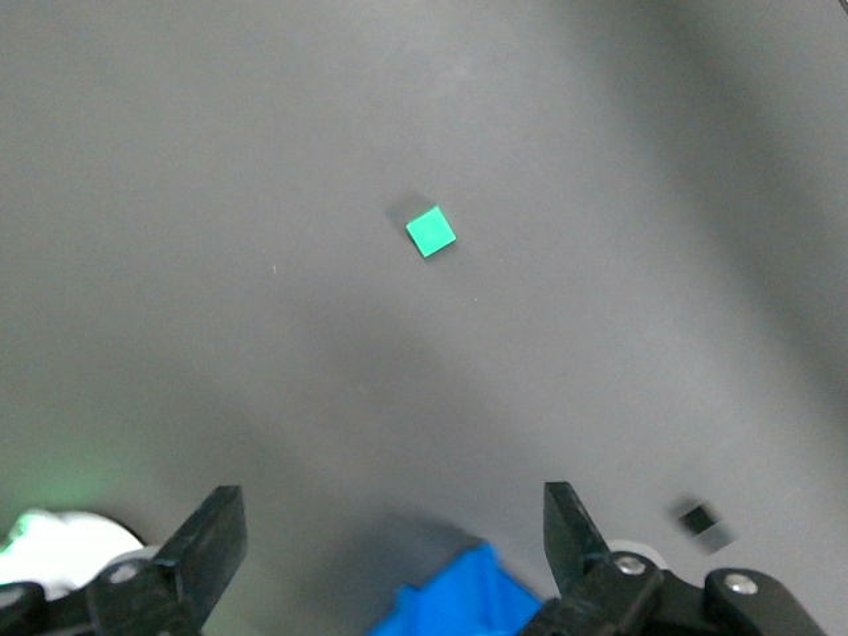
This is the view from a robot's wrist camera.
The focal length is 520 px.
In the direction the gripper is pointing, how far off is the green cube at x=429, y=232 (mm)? 364
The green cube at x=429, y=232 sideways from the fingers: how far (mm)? 11 to the right
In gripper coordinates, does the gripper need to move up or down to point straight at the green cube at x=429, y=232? up
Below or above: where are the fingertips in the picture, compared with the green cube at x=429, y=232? below
